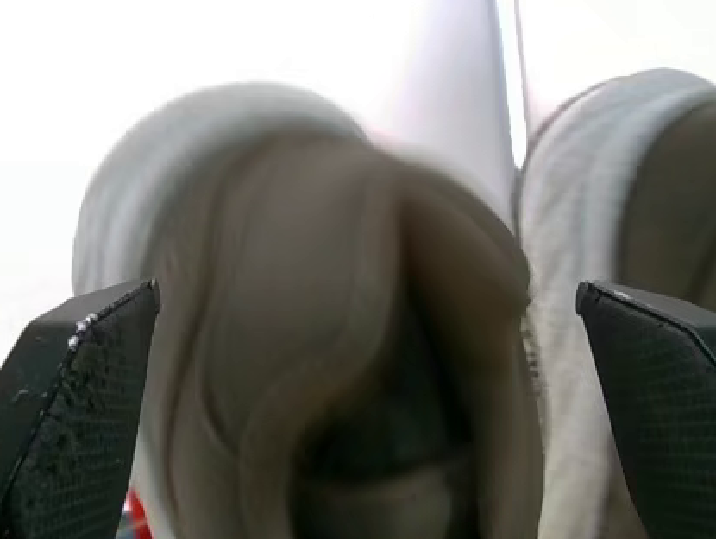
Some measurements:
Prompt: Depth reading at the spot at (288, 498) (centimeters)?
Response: 9.2 cm

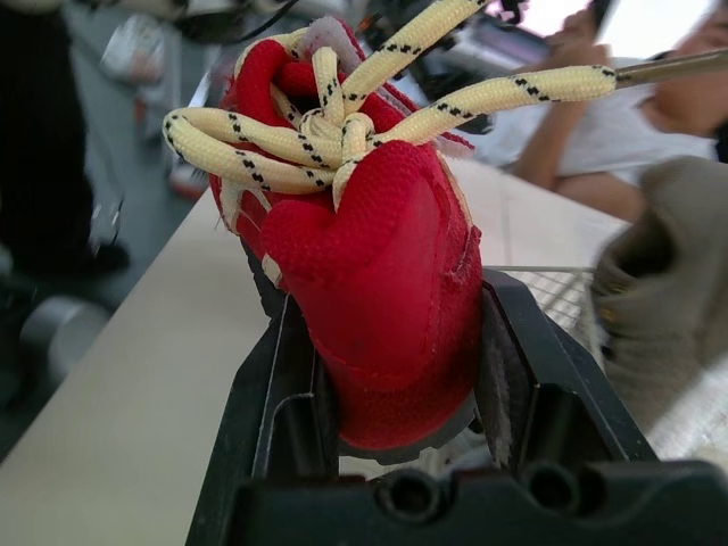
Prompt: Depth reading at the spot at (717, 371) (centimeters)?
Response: 21.8 cm

